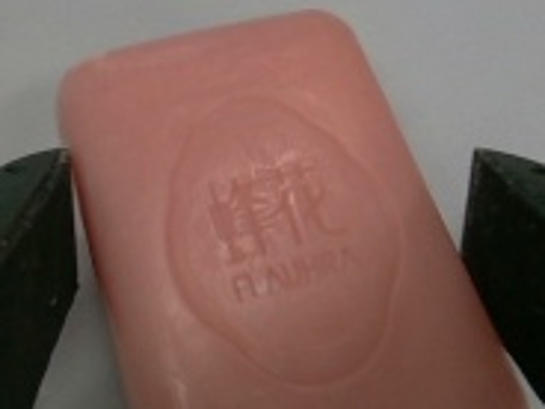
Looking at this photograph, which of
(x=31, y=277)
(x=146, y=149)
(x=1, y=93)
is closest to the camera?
(x=31, y=277)

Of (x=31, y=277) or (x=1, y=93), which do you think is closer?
(x=31, y=277)

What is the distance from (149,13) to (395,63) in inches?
2.15

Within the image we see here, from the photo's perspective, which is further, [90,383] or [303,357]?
[90,383]

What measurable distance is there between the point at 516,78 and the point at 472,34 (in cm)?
1.4

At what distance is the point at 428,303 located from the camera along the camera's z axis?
84 millimetres

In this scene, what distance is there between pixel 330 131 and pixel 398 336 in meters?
0.033

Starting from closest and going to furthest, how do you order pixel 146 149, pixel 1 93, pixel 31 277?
pixel 31 277, pixel 146 149, pixel 1 93

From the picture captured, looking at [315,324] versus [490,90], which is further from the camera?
[490,90]

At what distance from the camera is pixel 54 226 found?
8.2cm

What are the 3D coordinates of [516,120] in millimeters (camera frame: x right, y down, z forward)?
(51, -18, 140)

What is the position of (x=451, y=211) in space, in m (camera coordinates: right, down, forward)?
(0.034, 0.001, 0.130)

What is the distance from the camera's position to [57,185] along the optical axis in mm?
84

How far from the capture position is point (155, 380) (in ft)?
0.250

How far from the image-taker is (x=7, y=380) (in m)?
0.068

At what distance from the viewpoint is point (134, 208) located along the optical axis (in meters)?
0.089

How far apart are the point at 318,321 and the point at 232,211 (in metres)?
0.017

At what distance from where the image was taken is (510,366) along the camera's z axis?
8.8cm

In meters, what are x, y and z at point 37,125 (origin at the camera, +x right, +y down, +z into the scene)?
(-0.047, -0.016, 0.124)

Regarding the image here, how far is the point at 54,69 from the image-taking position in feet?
0.422

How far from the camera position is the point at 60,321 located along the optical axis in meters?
0.086
